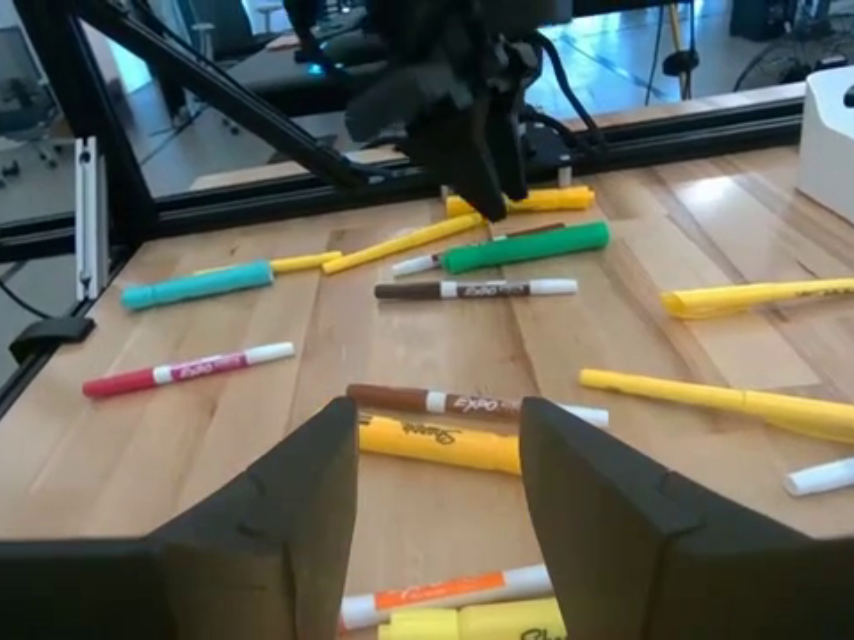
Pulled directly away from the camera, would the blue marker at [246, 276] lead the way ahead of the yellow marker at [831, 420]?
Yes
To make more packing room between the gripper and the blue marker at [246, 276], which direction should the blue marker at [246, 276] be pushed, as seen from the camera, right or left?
Left
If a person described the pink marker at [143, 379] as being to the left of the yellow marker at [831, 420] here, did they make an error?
No
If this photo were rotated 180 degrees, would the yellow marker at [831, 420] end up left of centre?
Yes
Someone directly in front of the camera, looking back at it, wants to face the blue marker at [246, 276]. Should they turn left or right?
Right
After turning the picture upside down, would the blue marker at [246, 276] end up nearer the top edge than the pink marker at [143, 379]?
No
